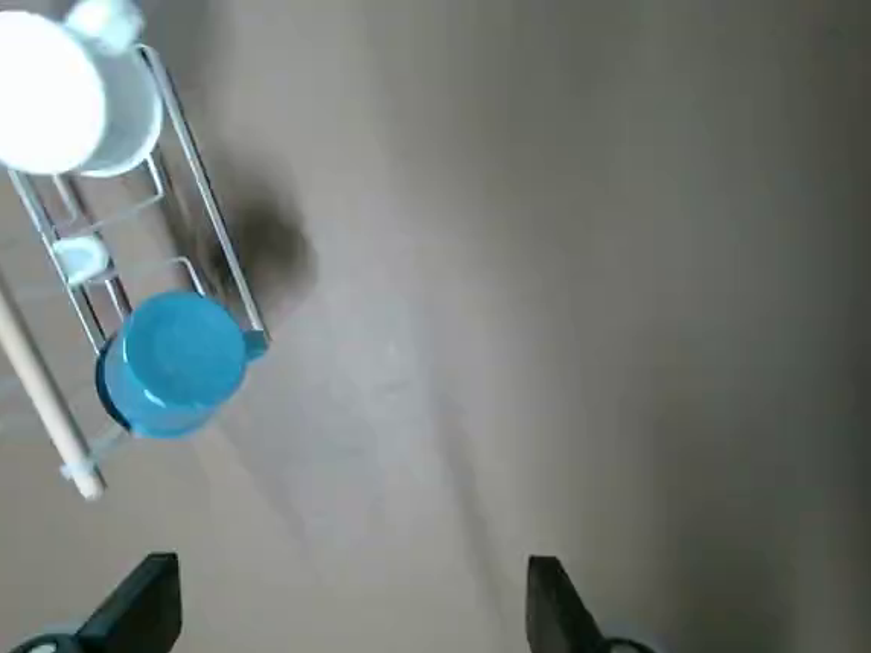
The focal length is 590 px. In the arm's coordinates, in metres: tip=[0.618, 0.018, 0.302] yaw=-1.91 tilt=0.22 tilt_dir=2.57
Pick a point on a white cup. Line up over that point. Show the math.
White cup: pixel (55, 98)
Spot straight below the gripper: (403, 307)
Gap right in the image ~ -0.143 m
Gap up in the image ~ 0.130 m
Image right, in the arm's axes = (cos(yaw), sin(yaw)) = (cos(-1.91), sin(-1.91)) = (-0.333, -0.943)
Image up, in the arm's axes = (-sin(yaw), cos(yaw)) = (0.943, -0.333)
Move = gap right * image right + gap up * image up = -0.143 * (-0.333, -0.943) + 0.130 * (0.943, -0.333) = (0.170, 0.092) m
Goal = tip + move = (0.618, 0.018) + (0.170, 0.092) = (0.788, 0.110) m
Length of the move = sqrt(0.170**2 + 0.092**2) = 0.193 m
Already lined up (within 0.02 m)? 0.193 >= 0.02, so no
